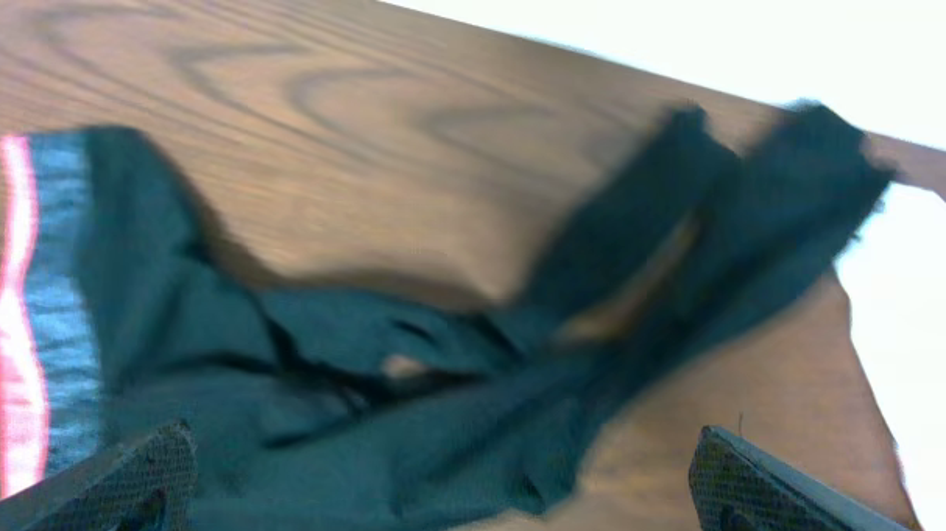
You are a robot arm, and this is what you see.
Prompt: How far to the left or right of where the gripper is pointing is the black cloth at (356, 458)? Reply in plain English.
Response: From here, 54 millimeters to the left.

